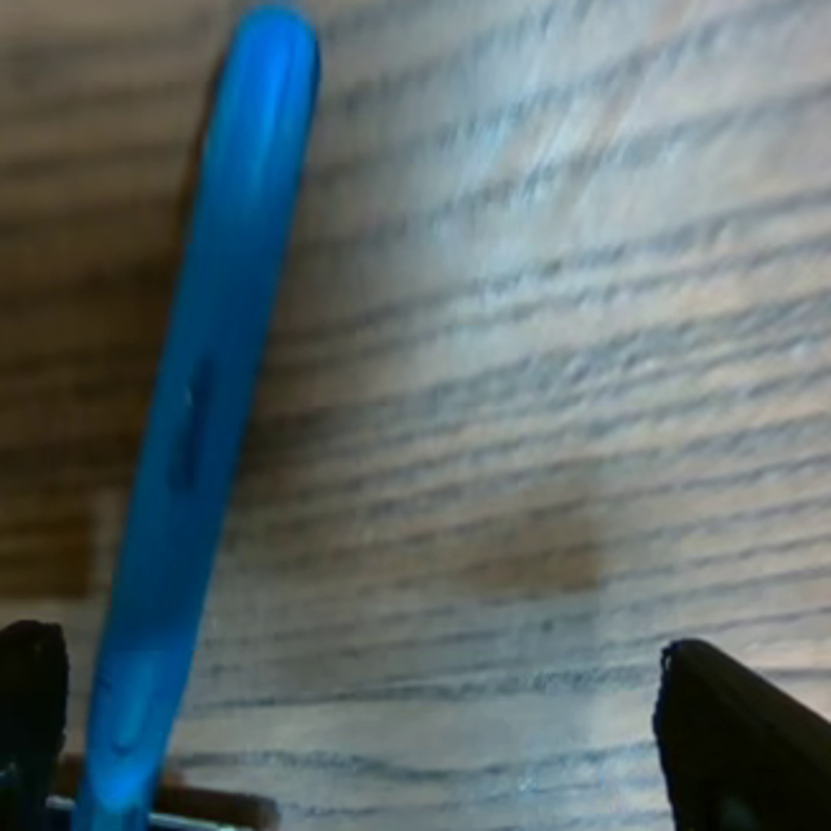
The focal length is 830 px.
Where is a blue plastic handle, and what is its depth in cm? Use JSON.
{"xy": [273, 67], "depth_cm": 9.1}
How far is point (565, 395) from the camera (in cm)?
11.0
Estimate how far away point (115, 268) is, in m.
0.104
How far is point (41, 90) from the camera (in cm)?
10.0
